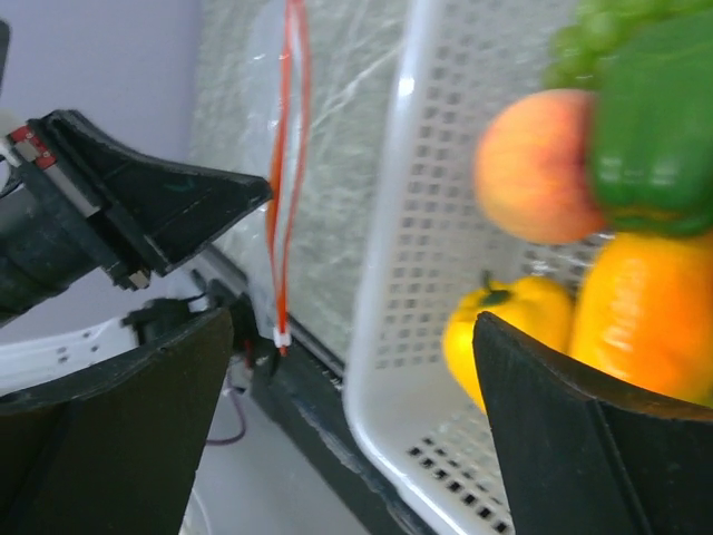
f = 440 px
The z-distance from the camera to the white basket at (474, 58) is 9 inches.
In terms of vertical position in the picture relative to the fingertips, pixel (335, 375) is further down.
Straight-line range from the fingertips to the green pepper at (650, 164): 5 inches.
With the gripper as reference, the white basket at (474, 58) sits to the right.
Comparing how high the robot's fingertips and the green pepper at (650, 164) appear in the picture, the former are lower.
